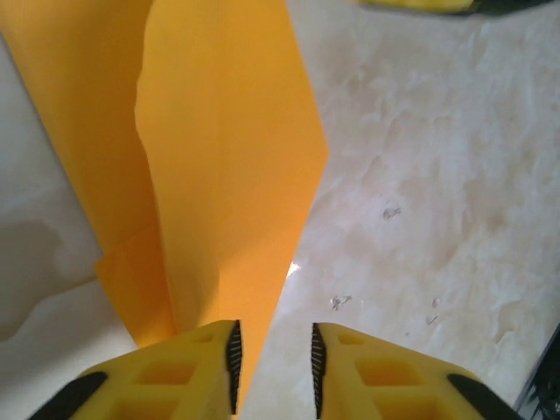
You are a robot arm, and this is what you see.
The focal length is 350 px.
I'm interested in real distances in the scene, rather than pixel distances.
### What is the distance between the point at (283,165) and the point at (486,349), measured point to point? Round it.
As the crow flies, the point at (283,165) to the point at (486,349) is 22 cm.

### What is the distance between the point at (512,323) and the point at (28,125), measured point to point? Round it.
As the crow flies, the point at (512,323) to the point at (28,125) is 33 cm.

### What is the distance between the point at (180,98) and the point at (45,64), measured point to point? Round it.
As the crow flies, the point at (180,98) to the point at (45,64) is 4 cm.

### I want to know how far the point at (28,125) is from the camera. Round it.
By my estimate, the point at (28,125) is 9 cm from the camera.

